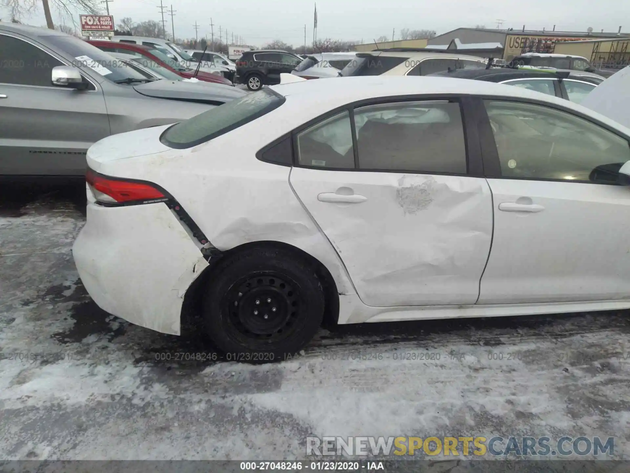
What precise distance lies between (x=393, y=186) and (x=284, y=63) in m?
16.9

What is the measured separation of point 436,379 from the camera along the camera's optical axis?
2.35 m

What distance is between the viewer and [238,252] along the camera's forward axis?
2.18 m

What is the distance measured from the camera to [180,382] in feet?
7.45

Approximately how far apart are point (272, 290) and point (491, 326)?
5.09ft

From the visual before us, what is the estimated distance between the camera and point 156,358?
8.04ft

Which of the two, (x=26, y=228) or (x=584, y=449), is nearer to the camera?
(x=584, y=449)

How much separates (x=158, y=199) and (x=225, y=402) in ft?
3.48

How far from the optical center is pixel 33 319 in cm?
273

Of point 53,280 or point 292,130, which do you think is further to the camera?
point 53,280

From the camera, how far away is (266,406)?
6.98 ft

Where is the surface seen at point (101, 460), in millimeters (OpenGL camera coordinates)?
(-916, -956, -1827)

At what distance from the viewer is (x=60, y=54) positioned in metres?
4.22

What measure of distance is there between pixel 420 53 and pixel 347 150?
7025 millimetres

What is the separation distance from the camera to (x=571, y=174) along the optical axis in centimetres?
244

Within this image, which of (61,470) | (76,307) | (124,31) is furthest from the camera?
(124,31)

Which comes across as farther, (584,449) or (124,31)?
(124,31)

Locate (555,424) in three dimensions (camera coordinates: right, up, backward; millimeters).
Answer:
(1178, -920, -2090)

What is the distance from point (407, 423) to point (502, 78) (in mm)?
5144

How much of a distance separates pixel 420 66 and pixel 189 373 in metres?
7.39

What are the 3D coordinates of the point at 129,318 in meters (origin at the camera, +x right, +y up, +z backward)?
(-0.98, -0.43, -2.25)

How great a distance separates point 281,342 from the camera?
2371 mm

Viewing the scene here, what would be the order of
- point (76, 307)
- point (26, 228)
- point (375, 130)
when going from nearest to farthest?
point (375, 130), point (76, 307), point (26, 228)
